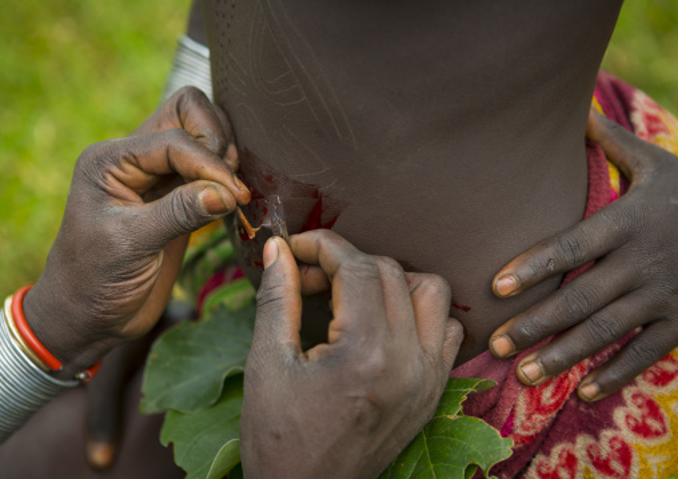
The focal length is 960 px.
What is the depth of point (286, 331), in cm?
42.9
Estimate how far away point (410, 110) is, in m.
0.440
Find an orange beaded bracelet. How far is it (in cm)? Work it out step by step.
Location: (36, 342)
Opposite edges: (12, 299), (84, 382)
Apparent span = √((84 - 12)² + (382 - 299)²) = 110 px
Actual span ≈ 5.9 cm
Distance = focal length × actual span / apparent span = 960 × 5.9 / 110 = 51.5 cm
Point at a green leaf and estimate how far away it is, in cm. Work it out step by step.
Location: (196, 360)
Opposite edges: (142, 410), (254, 308)
Apparent span = √((254 - 142)² + (410 - 308)²) = 151 px
Actual span ≈ 8.8 cm
Distance = focal length × actual span / apparent span = 960 × 8.8 / 151 = 55.9 cm
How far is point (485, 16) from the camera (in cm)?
42.1
